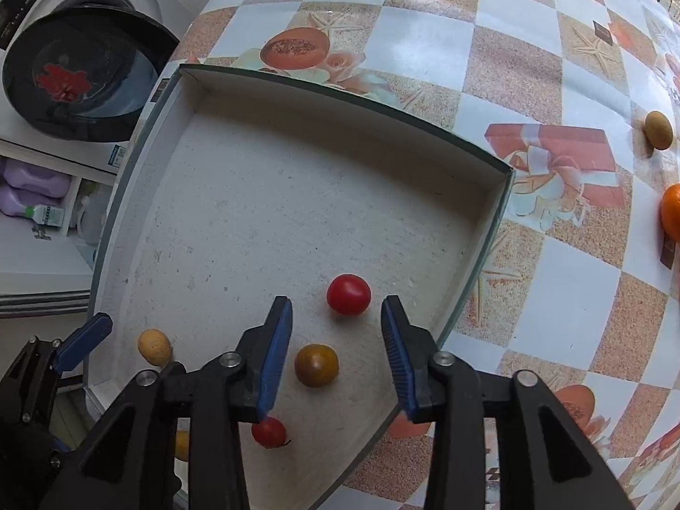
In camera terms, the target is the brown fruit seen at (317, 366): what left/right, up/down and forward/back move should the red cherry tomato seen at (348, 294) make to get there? left: 0.6 inches; down: 1.4 inches; back: 0.1 inches
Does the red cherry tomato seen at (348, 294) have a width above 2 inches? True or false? false
